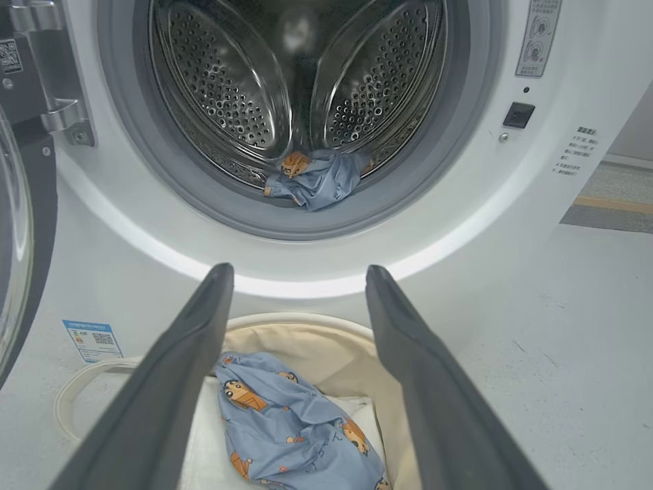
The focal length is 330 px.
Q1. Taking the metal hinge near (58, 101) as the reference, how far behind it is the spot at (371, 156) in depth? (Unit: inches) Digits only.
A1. 5.5

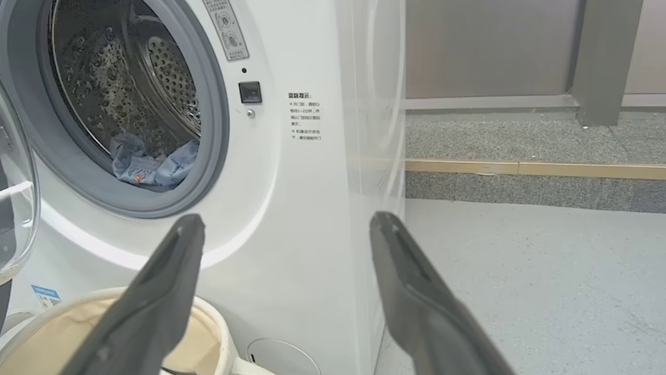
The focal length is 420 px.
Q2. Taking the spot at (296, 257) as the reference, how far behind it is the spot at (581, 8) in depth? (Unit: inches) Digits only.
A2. 23.8

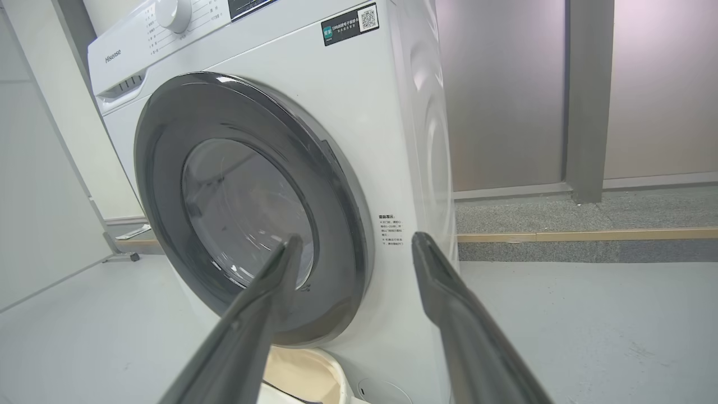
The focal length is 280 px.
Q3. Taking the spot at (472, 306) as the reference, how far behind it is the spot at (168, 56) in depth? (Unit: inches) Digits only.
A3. 15.4

